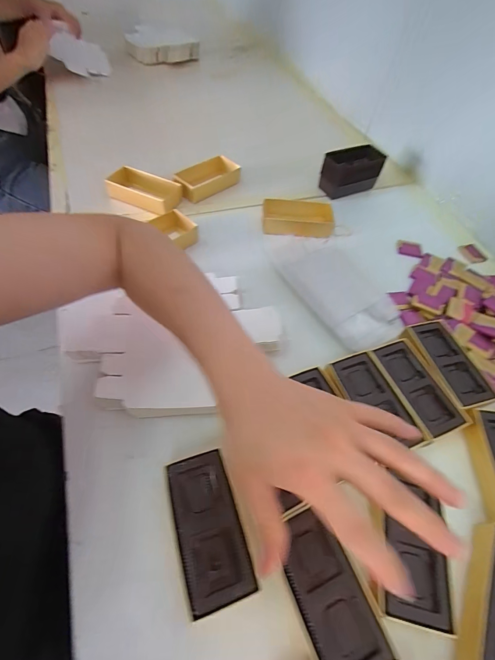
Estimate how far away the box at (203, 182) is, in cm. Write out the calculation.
Opposite edges: (183, 192), (240, 167)
Real span ≈ 11.5 cm
Apparent span = √((240 − 183)² + (192 − 167)²) = 62 px
Focal length ≈ 320 px
Distance from the camera = focal length × real span / apparent span = 320 × 11.5 / 62 = 59.4 cm
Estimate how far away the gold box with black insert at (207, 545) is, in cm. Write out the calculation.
Opposite edges: (189, 457), (226, 607)
Real span ≈ 13.4 cm
Apparent span = √((226 − 189)² + (607 − 457)²) = 154 px
Distance from the camera = focal length × real span / apparent span = 320 × 13.4 / 154 = 27.8 cm
